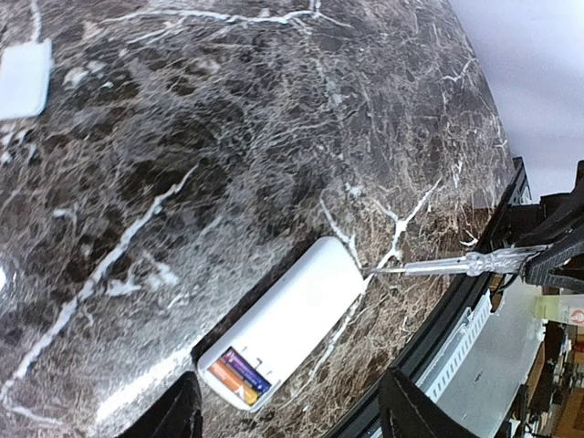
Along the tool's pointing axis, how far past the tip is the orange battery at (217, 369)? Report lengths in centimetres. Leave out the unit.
5.9
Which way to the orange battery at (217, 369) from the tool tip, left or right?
left
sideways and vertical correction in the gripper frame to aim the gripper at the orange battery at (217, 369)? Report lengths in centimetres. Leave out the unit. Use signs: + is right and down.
-4.3, 6.7
